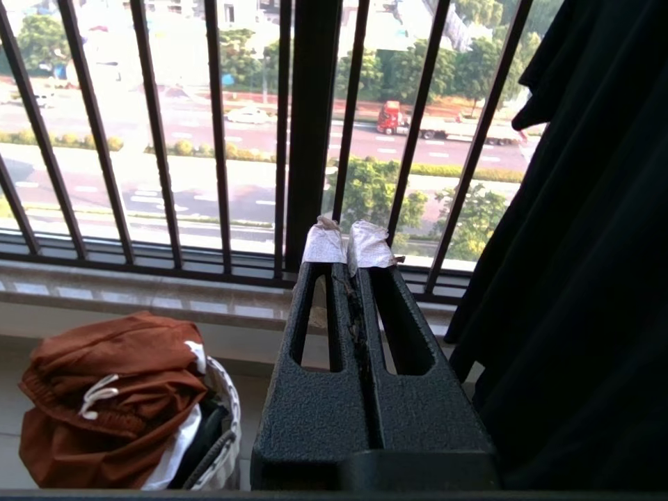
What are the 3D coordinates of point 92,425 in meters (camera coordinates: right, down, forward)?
(-0.374, 0.271, 0.668)

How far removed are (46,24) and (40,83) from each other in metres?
0.124

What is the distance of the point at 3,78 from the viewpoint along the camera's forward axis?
0.826 metres

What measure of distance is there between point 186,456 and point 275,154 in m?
0.599

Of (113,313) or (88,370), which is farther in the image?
(113,313)

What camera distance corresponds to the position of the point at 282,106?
0.864 metres

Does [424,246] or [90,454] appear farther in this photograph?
[424,246]

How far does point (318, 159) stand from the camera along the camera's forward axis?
918 mm

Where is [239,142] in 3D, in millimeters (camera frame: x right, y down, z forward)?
(-198, -224, 927)

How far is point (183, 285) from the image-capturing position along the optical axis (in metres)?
1.157

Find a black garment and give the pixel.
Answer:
(624,243)

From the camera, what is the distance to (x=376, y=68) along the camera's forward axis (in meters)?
0.815

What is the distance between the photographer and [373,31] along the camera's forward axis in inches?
30.32

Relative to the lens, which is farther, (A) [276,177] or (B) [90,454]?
(A) [276,177]

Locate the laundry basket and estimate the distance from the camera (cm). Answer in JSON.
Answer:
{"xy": [225, 417], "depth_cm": 76.7}

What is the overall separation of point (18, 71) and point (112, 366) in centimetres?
57.4

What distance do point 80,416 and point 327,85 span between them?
691 millimetres

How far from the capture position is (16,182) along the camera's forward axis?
1002mm

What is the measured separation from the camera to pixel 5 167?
96.3cm
